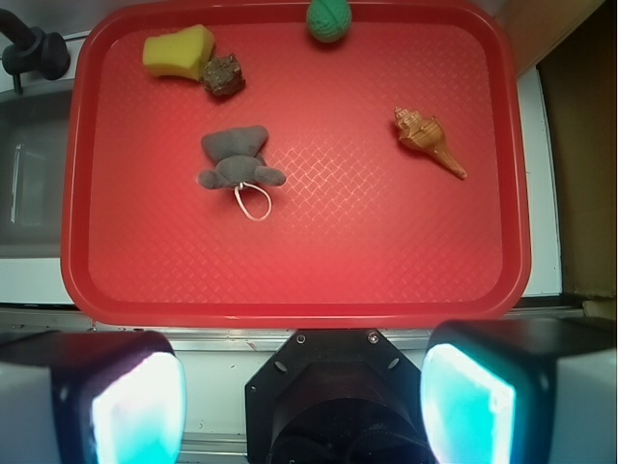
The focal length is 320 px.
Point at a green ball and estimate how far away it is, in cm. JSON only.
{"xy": [327, 18], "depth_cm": 28.5}
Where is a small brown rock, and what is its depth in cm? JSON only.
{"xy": [223, 74], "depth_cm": 29.1}
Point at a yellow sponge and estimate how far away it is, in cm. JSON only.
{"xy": [177, 50], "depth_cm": 29.2}
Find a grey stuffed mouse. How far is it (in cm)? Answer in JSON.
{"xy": [238, 159], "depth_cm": 27.2}
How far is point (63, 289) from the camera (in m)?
0.316
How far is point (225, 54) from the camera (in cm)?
30.8
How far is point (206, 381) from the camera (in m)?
0.302
